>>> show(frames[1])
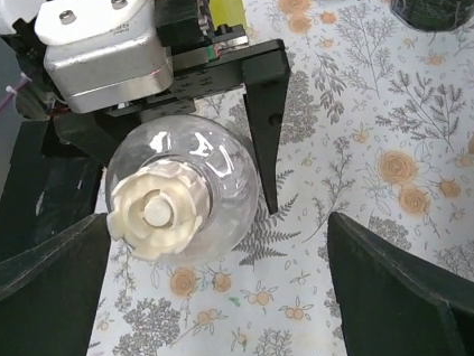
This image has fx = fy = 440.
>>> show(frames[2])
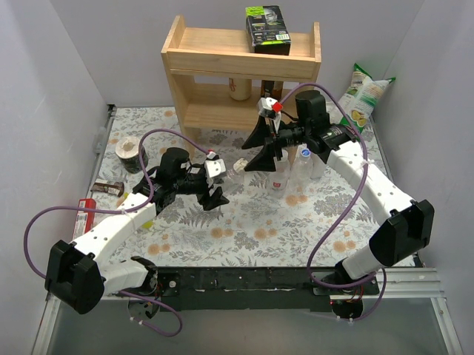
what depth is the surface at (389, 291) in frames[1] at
The depth is 3.8 inches.
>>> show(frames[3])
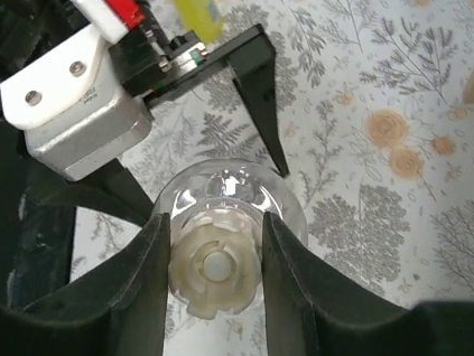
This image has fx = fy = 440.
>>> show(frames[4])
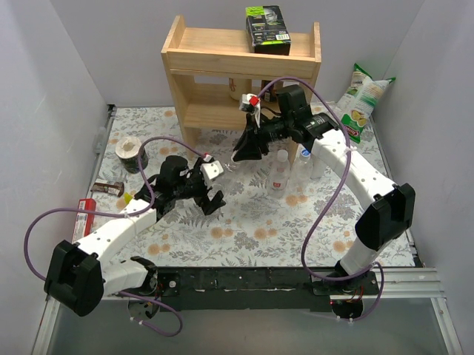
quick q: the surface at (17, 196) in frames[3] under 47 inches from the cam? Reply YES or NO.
YES.
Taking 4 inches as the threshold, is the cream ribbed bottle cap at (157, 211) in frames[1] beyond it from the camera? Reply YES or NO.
YES.
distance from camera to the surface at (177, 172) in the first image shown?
About 6.1 inches.
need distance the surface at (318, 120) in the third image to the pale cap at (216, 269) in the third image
approx 13.5 inches
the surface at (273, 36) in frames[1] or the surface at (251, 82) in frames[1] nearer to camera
The surface at (251, 82) in frames[1] is nearer.
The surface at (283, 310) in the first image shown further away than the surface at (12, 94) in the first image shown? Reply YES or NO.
NO.
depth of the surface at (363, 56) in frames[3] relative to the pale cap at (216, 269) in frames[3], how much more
Close to 13.1 inches.
